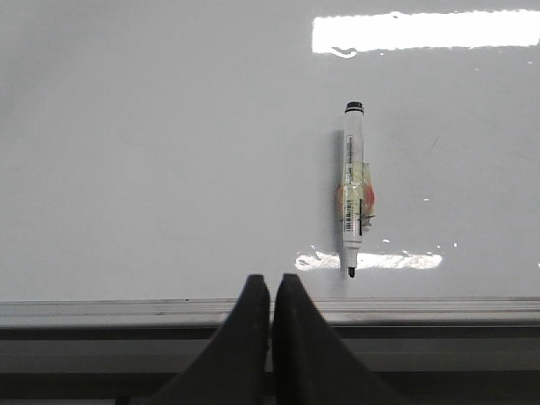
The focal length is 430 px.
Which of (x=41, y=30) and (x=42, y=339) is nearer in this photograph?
(x=42, y=339)

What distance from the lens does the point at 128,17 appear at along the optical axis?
389 millimetres

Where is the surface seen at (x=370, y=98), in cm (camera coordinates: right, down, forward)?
(8.7, -9.0, 36.9)

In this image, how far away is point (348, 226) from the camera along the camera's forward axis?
1.060 feet

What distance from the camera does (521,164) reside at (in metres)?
0.356

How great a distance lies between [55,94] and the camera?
37.1cm

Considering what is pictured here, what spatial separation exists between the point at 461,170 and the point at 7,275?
14.49 inches

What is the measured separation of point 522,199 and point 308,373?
1.121 ft

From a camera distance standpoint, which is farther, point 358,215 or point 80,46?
point 80,46

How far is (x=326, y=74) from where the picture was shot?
374 mm

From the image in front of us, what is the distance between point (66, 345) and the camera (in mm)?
334

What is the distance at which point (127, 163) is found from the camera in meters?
0.357

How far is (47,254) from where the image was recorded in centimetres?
34.1

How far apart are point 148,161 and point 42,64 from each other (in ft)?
0.437

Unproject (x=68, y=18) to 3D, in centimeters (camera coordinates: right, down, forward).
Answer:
(-18.2, -16.7, 38.9)

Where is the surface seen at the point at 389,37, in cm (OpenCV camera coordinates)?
(10.7, -14.8, 38.2)

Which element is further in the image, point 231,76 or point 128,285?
point 231,76

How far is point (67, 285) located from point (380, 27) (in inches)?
13.37

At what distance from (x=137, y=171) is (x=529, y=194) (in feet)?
1.045

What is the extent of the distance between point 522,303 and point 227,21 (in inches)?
13.30

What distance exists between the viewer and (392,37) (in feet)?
1.253
